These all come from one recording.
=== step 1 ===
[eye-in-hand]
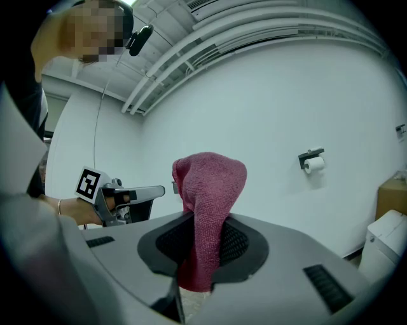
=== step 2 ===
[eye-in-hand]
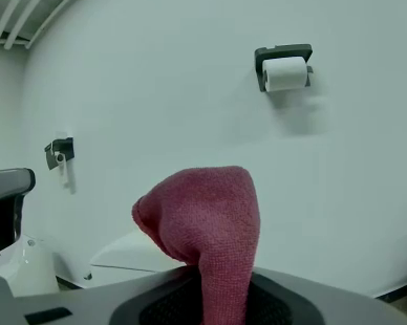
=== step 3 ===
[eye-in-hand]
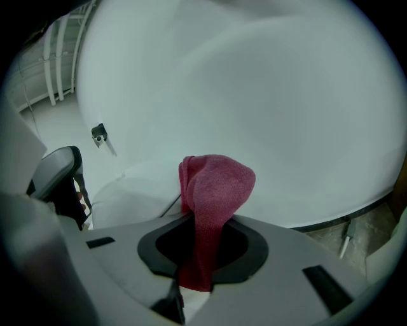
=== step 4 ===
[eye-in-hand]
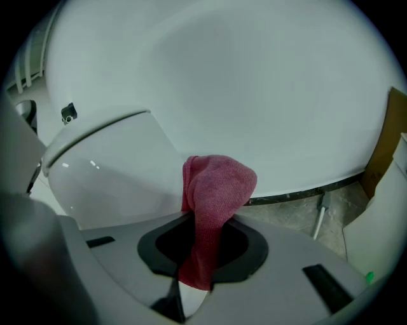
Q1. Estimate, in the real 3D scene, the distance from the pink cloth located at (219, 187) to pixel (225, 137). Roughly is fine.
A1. Approximately 23 cm

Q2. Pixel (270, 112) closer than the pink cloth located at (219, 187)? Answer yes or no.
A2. No

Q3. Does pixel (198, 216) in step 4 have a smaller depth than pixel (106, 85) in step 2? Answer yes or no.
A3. Yes

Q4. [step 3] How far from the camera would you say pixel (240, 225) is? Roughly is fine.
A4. Approximately 7 cm

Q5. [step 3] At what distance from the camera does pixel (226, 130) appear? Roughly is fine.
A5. Approximately 24 cm

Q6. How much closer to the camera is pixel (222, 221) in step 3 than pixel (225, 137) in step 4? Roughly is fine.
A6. 21 cm

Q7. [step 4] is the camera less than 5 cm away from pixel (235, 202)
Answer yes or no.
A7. No

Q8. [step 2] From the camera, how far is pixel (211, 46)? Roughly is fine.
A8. Approximately 53 cm

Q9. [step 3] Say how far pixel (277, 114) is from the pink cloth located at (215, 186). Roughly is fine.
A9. Approximately 22 cm

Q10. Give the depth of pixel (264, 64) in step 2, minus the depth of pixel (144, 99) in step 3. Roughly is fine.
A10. 12 cm

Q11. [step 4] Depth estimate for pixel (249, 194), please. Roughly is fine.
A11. Approximately 9 cm

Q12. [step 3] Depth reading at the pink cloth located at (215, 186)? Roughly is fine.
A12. Approximately 9 cm

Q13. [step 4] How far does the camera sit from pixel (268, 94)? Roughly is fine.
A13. Approximately 18 cm

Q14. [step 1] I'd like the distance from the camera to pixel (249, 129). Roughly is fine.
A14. Approximately 72 cm

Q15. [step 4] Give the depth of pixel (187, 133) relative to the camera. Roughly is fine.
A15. Approximately 30 cm

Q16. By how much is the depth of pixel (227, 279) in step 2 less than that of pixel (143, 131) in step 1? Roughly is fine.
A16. 166 cm

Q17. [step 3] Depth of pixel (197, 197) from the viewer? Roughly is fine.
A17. Approximately 9 cm

